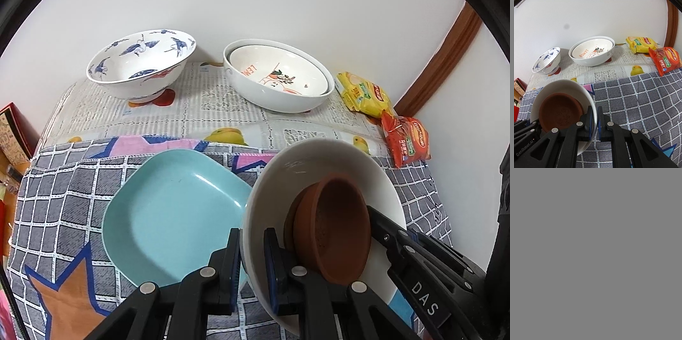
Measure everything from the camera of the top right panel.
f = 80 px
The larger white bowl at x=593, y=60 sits 0.262 metres from the camera.
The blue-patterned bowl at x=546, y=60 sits 0.384 metres from the camera.
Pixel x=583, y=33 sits 0.347 metres from the camera.
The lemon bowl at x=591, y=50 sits 0.376 metres from the camera.
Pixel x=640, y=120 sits 0.175 metres from the camera.
